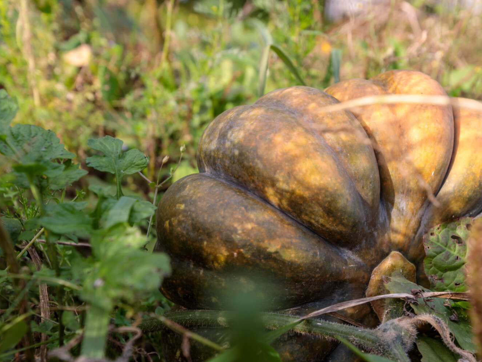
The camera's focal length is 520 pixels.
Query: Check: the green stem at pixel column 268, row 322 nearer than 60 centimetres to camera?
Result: Yes
